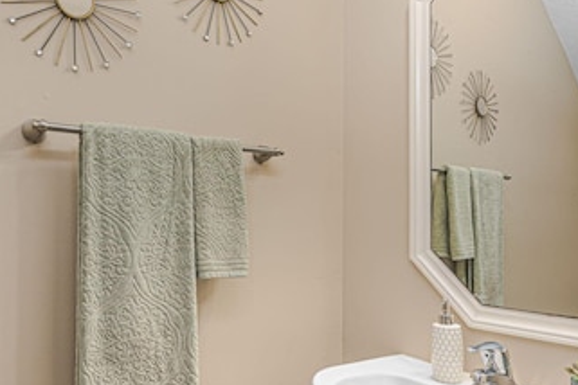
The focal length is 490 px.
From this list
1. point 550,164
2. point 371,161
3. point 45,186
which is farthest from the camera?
point 371,161

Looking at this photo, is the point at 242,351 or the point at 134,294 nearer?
the point at 134,294

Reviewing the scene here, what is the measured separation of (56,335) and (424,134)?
1.02 m

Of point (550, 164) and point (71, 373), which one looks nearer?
point (71, 373)

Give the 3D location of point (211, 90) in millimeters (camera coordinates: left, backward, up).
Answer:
(205, -1231, 258)

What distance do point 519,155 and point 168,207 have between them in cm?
81

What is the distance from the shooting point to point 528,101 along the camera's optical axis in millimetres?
1215

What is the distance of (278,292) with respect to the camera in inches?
53.0

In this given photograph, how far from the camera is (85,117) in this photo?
3.32 feet

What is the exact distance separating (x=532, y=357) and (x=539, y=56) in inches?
26.1

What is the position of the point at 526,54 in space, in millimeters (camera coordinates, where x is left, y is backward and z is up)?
(-527, -1230, 314)

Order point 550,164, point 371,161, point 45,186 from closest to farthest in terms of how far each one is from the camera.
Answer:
point 45,186 → point 550,164 → point 371,161

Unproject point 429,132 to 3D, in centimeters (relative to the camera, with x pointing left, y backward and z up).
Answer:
(-35, -134, 15)

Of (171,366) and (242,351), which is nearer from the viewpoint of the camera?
(171,366)

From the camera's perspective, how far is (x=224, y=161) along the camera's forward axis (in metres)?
1.15

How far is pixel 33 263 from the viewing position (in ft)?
3.05

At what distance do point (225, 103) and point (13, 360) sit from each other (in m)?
0.77

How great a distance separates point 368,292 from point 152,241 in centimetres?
69

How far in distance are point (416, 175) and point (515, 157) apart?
0.23 m

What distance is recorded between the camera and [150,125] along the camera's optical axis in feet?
3.65

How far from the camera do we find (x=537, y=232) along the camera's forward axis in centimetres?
119

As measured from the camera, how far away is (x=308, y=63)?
145cm

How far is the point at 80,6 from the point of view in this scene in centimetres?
100
